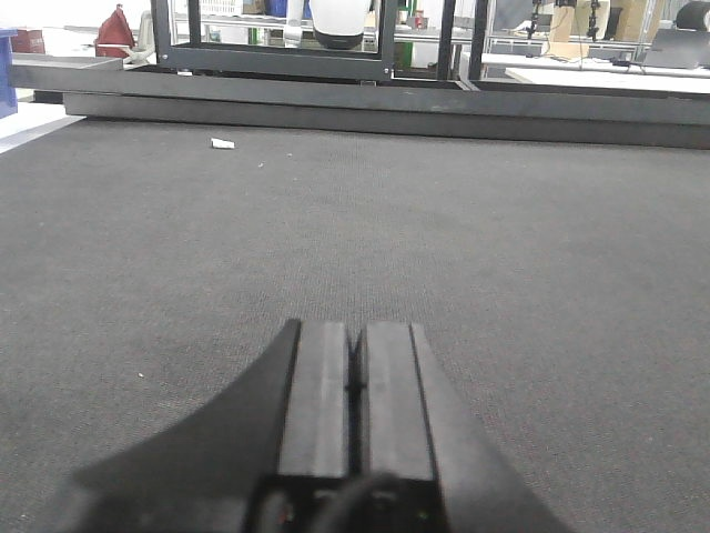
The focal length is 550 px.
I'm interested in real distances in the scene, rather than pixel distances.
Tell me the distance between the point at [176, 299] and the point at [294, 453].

approximately 0.349 m

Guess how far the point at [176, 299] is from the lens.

approximately 0.405 m

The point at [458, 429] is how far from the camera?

approximately 0.083 m

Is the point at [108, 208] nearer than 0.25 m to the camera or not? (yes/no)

no

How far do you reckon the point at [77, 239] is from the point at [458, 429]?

approximately 0.487 m

